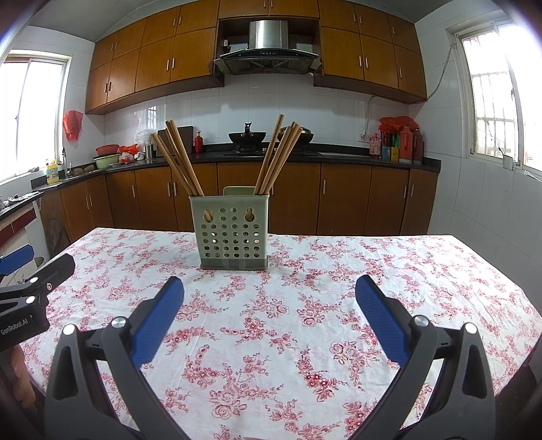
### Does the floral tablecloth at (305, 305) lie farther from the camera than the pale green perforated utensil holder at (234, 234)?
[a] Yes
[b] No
[b]

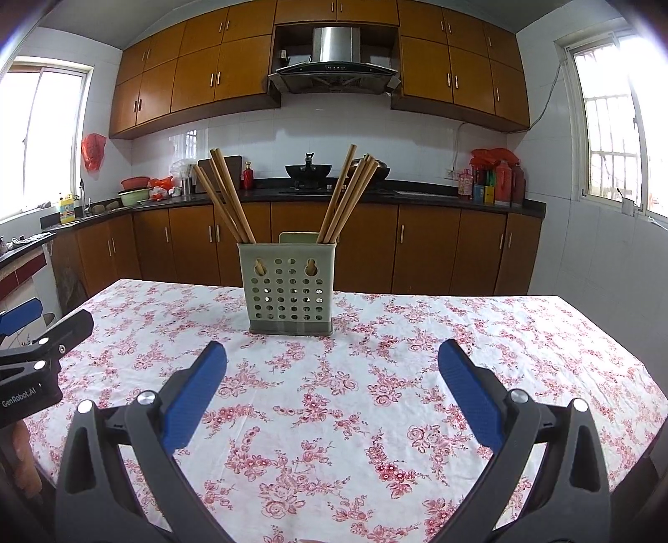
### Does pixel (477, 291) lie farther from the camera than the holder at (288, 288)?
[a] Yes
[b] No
[a]

